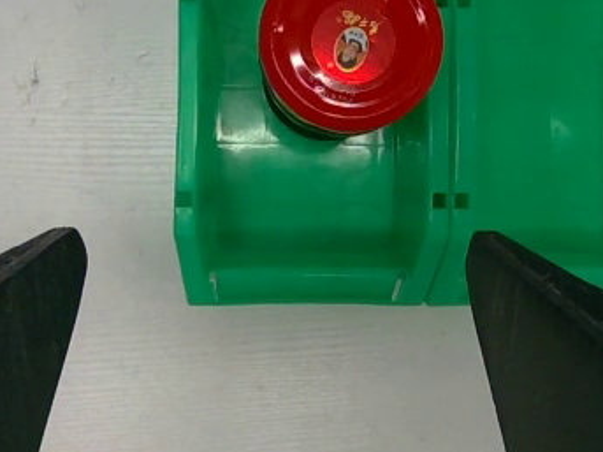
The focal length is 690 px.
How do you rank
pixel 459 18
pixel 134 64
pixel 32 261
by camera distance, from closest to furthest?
pixel 32 261 → pixel 459 18 → pixel 134 64

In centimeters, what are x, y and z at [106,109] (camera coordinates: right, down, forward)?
(-10.6, -6.3, 36.8)

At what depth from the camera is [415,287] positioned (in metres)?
0.335

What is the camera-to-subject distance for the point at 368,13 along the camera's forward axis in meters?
0.235

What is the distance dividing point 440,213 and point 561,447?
0.675 feet

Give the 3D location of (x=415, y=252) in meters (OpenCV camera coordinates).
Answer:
(0.053, 0.012, 0.323)

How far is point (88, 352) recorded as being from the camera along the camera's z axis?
1.241ft

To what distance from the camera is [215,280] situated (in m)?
0.333

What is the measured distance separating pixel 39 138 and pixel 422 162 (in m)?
0.205

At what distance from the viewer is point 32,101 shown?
36.6 cm

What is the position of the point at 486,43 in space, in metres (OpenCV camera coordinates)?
(0.102, -0.101, 0.372)

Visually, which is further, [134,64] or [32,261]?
[134,64]

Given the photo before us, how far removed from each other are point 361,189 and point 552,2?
0.148 m

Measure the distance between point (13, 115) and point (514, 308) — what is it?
320 mm

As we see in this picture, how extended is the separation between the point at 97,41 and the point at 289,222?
0.469ft

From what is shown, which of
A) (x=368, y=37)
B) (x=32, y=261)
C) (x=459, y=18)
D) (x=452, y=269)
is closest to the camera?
(x=32, y=261)

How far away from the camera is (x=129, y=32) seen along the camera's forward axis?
365 mm

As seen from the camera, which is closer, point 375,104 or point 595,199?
point 375,104

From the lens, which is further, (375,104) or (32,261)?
(375,104)

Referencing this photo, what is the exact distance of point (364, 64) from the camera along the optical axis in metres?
0.237

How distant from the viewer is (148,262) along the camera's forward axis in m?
0.376

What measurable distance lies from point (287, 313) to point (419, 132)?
0.421 ft

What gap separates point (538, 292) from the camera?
109mm
